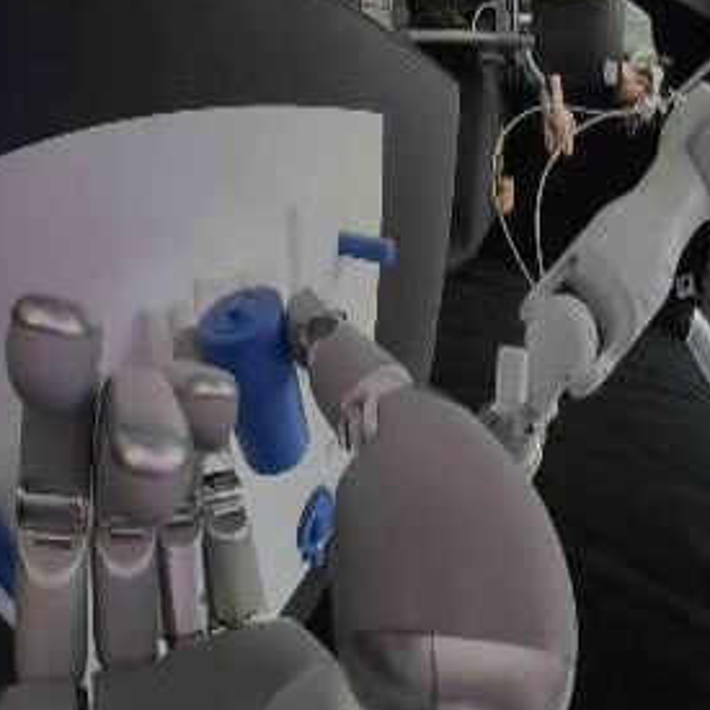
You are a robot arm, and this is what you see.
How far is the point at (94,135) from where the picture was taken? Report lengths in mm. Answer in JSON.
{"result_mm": 94}
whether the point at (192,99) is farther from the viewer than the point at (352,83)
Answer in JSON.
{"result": false}
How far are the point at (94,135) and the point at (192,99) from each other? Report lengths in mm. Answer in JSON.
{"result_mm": 53}
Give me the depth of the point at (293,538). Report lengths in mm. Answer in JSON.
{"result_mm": 318}
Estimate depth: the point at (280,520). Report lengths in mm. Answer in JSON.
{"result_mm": 285}
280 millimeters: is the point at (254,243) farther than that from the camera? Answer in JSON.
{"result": false}
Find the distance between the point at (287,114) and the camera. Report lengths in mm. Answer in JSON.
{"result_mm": 191}
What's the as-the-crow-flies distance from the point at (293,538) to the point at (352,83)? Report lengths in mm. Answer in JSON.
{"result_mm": 333}
